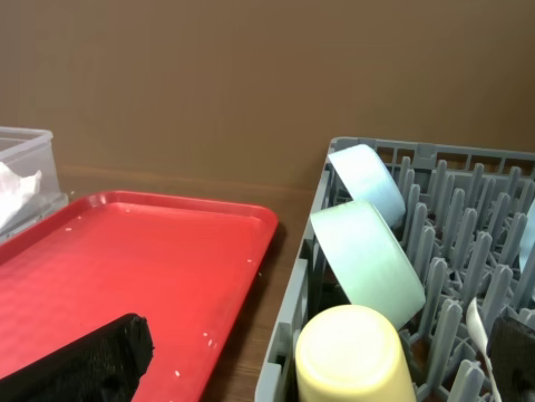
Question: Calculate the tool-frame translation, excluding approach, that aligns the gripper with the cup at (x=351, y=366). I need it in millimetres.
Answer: Right: 17 millimetres; down: 80 millimetres

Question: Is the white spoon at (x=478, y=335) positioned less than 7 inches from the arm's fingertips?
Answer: No

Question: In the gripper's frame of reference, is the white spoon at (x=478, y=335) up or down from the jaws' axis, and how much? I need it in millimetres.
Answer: Down: 148 millimetres

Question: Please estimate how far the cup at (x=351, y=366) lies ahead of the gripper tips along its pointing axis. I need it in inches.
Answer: 2.3 inches

